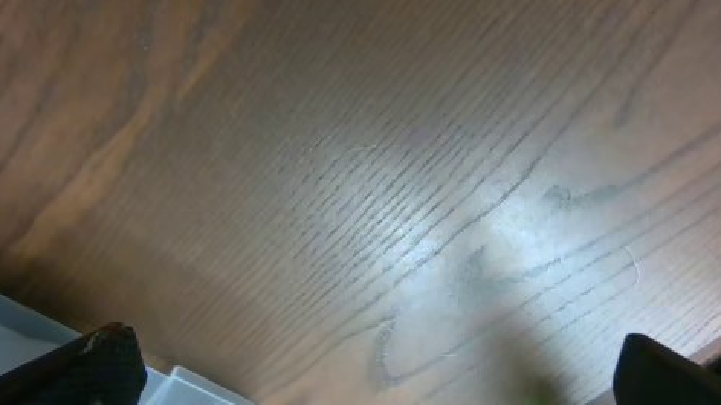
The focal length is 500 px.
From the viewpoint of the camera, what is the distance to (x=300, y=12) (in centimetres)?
22.7

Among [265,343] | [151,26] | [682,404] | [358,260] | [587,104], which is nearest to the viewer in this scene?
[682,404]

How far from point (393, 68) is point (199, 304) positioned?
18.0 cm

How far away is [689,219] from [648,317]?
7.3 cm

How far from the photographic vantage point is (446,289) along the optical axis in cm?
30.3

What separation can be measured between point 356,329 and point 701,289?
0.223 meters

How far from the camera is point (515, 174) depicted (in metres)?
0.270

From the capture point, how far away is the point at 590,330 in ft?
1.062

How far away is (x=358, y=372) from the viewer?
331 millimetres

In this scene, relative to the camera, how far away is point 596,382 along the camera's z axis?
346 mm

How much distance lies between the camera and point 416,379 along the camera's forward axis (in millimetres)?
336

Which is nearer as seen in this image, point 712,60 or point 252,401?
point 712,60

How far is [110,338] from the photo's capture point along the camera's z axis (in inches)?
3.48

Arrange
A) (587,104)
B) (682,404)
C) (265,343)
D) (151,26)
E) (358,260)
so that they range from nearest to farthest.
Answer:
(682,404), (151,26), (587,104), (358,260), (265,343)

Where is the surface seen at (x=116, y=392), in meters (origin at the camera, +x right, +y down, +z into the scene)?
(-0.044, 0.034, 0.090)

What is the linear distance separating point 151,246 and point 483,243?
18.9 cm

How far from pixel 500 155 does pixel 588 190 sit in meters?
0.058

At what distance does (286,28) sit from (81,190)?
0.139 m

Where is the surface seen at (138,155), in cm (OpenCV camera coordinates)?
(-11.4, -2.4, 25.6)

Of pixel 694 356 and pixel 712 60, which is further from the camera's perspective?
pixel 694 356

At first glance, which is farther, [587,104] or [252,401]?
[252,401]

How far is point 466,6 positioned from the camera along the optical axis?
9.00 inches

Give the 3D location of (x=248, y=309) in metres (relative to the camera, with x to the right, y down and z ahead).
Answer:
(-0.068, 0.065, 0.303)
